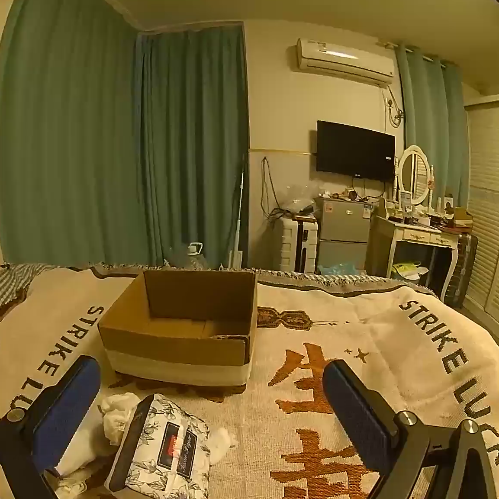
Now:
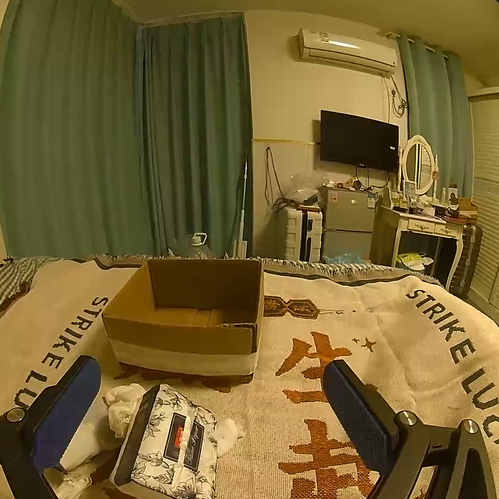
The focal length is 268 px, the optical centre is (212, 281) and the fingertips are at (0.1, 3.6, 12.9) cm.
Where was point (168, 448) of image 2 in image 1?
[161, 456]
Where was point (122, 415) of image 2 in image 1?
[117, 423]
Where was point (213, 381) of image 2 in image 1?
[207, 391]
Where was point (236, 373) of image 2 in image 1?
[229, 384]
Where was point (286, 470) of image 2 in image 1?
[277, 478]
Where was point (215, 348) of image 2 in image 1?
[209, 358]
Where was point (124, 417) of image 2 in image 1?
[119, 426]
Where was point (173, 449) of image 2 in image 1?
[167, 456]
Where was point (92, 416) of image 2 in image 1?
[88, 422]
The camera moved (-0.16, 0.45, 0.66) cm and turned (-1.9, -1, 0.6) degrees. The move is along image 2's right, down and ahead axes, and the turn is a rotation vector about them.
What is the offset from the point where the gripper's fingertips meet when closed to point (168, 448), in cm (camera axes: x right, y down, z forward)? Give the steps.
In image 1: (161, 456)
Lens distortion: too large to triangulate
Estimated depth ≈ 18.7 cm
Right of the camera ≈ -3.7 cm
Down from the camera ≈ 13.7 cm
Offset = (right, down, depth) - fingertips = (-3.7, 13.7, 18.7) - (0.1, 3.6, 12.9) = (-3.8, 10.1, 5.8) cm
Between the fingers? no
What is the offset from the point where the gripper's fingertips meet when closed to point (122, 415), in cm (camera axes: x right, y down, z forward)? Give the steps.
In image 1: (117, 423)
Lens distortion: too large to triangulate
Estimated depth ≈ 24.0 cm
Right of the camera ≈ -9.3 cm
Down from the camera ≈ 13.9 cm
Offset = (right, down, depth) - fingertips = (-9.3, 13.9, 24.0) - (0.1, 3.6, 12.9) = (-9.4, 10.3, 11.1) cm
Between the fingers? no
